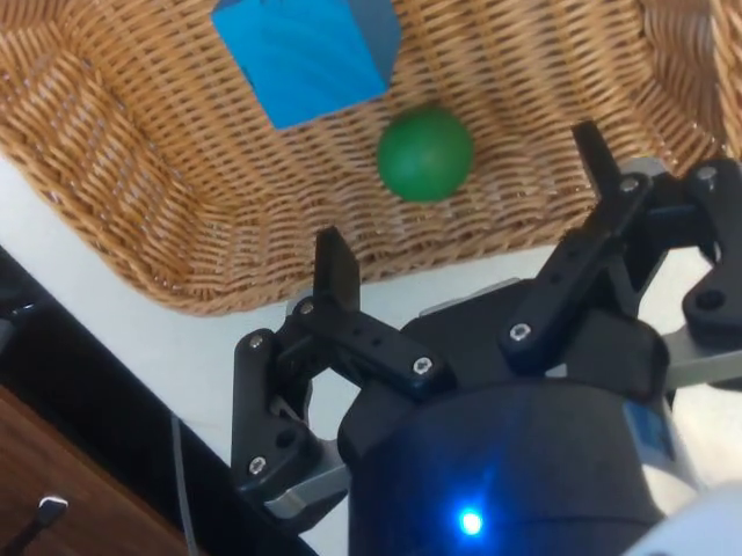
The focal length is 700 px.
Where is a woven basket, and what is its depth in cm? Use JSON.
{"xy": [135, 124], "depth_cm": 35.5}
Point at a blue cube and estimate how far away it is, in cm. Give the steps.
Pixel: (315, 58)
Endpoints: (239, 64), (393, 64)
Apparent span = 393 - 239 = 154 px
Physical span ≈ 5.7 cm
Depth = focal length * physical span / apparent span = 700 * 5.7 / 154 = 25.9 cm
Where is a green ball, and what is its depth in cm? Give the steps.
Pixel: (426, 147)
Endpoints: (390, 189), (459, 121)
Apparent span = sqrt((459 - 390)^2 + (189 - 121)^2) = 97 px
Physical span ≈ 4.3 cm
Depth = focal length * physical span / apparent span = 700 * 4.3 / 97 = 31.0 cm
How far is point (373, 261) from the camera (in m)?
0.342
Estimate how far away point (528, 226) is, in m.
0.312
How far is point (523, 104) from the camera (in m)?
0.319
